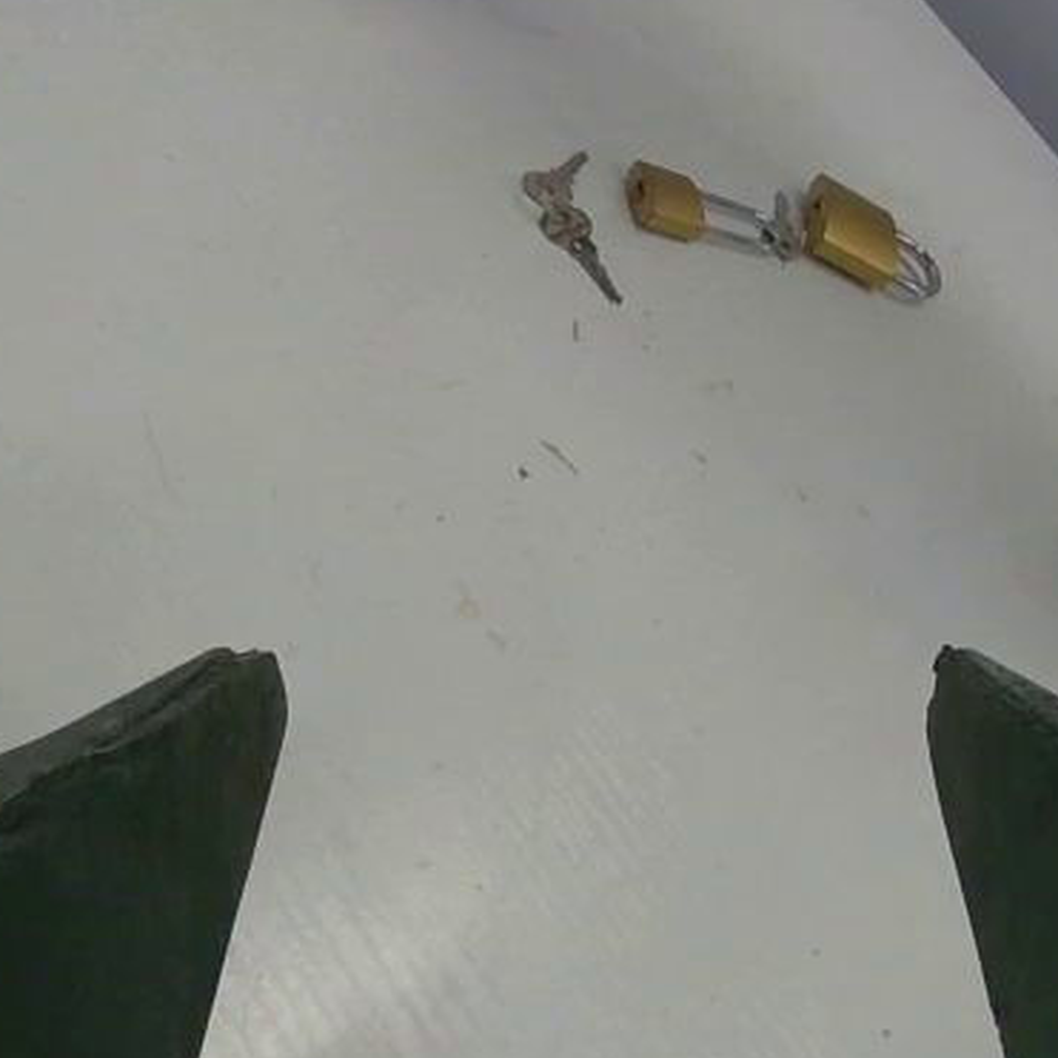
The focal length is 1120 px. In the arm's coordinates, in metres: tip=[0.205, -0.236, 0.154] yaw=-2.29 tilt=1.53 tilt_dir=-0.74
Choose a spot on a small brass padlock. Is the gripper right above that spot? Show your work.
Small brass padlock: at (854, 235)
Going straight down, the gripper lands at: (302, 944)
Offset right in the image ≈ 0.177 m
Offset up in the image ≈ 0.322 m
Image right, in the arm's axes = (cos(yaw), sin(yaw)) = (cos(-2.29), sin(-2.29)) = (-0.659, -0.752)
Image up, in the arm's axes = (-sin(yaw), cos(yaw)) = (0.752, -0.659)
Move = offset right * image right + offset up * image up = 0.177 * (-0.659, -0.752) + 0.322 * (0.752, -0.659) = (0.126, -0.345) m
New position = tip + move = (0.205, -0.236) + (0.126, -0.345) = (0.331, -0.581) m
Distance to move = sqrt(0.126^2 + (-0.345)^2) = 0.367 m
Lined up (within 0.02 m)? 0.367 >= 0.02, so no
